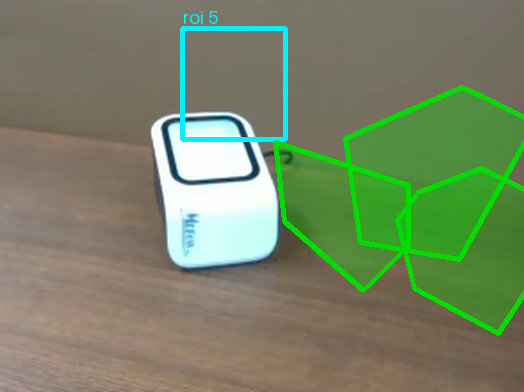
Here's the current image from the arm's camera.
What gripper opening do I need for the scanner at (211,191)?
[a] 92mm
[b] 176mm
a
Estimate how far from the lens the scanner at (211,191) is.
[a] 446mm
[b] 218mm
a
